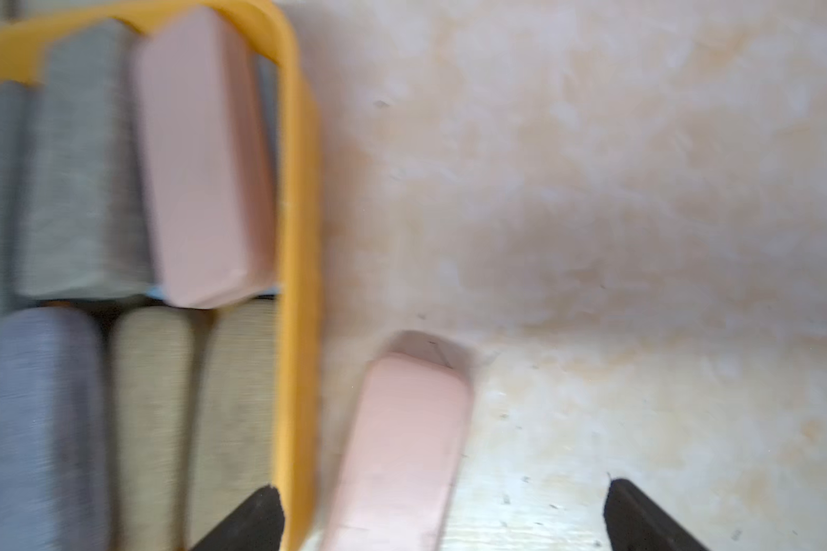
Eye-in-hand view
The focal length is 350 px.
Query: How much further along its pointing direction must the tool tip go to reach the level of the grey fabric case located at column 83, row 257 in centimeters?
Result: The grey fabric case located at column 83, row 257: 13.7 cm.
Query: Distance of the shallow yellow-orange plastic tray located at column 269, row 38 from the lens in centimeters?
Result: Maybe 22.9 cm.
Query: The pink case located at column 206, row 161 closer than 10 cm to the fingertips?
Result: no
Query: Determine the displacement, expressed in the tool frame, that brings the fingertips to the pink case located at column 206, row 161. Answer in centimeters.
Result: You'd move 14.6 cm left, 6.7 cm up and 16.1 cm forward.
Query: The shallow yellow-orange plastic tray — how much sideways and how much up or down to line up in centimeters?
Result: Adjust 11.8 cm left and 13.2 cm up.
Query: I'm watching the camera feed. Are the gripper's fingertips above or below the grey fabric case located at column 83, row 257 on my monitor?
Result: In the photo, the gripper's fingertips are below the grey fabric case located at column 83, row 257.
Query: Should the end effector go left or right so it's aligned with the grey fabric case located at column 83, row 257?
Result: Looks like left.
